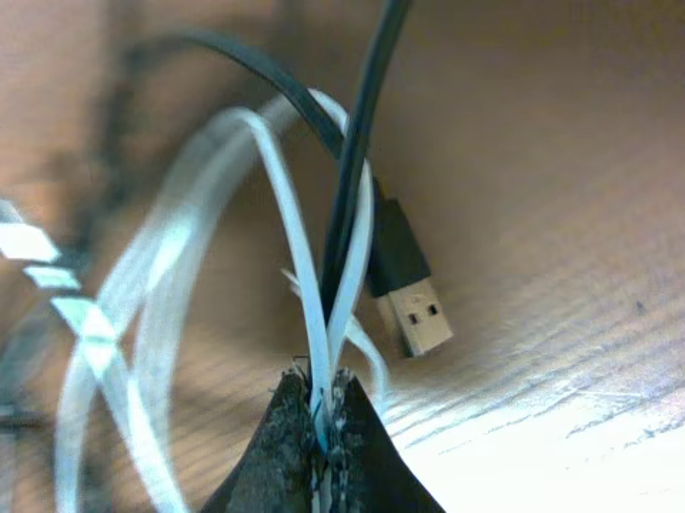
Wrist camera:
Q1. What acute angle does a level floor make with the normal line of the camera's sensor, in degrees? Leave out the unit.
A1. 78

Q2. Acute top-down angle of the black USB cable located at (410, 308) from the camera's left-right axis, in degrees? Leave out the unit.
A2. 68

